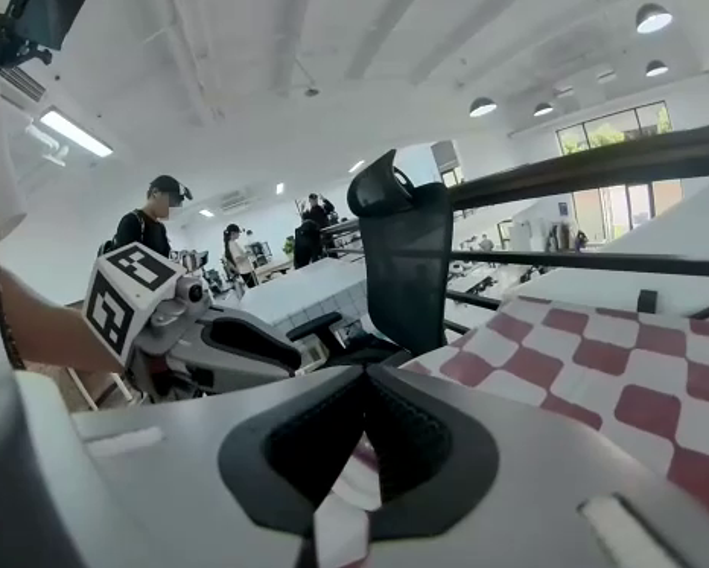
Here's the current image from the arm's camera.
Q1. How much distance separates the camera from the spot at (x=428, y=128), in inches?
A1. 163.6 inches

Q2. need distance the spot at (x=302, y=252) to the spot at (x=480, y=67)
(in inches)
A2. 199.9 inches

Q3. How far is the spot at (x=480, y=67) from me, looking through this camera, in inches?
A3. 120.9 inches

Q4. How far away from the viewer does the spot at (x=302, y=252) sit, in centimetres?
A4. 245.6 centimetres

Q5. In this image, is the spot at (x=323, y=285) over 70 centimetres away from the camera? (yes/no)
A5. Yes

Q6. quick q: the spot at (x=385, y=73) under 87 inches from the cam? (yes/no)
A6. No

